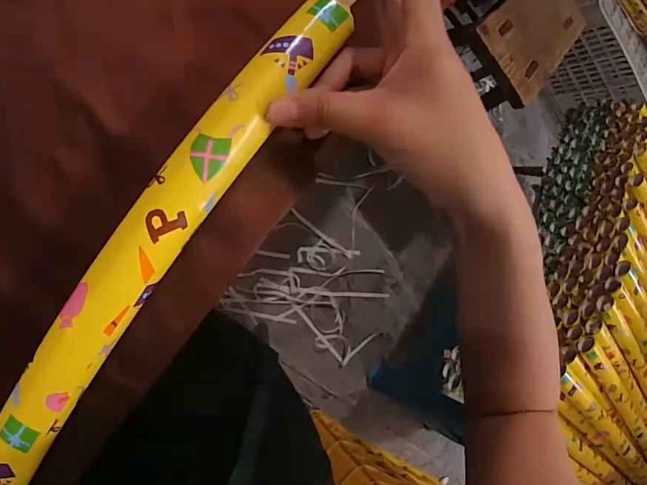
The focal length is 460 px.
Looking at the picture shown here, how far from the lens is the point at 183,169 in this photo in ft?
0.632

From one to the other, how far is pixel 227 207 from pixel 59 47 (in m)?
0.127

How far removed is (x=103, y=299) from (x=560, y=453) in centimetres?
30.4

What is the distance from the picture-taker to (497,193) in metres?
0.200

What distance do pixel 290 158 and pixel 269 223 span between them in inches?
1.41

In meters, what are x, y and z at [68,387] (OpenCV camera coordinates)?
(-0.117, 0.066, 0.178)

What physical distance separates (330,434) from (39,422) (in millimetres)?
943

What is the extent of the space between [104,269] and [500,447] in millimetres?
281

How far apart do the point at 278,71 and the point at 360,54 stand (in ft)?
0.181

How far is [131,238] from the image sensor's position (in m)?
0.185

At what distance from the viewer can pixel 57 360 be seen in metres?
0.173

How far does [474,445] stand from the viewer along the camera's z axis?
309mm

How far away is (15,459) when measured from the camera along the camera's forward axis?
0.167 metres

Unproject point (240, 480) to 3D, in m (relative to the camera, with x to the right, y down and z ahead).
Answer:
(-0.066, 0.198, 0.338)

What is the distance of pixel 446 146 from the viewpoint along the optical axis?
0.621 feet

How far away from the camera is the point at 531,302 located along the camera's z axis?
0.244 m

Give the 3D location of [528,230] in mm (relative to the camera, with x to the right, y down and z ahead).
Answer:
(110, -8, 225)

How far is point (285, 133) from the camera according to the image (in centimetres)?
23.0
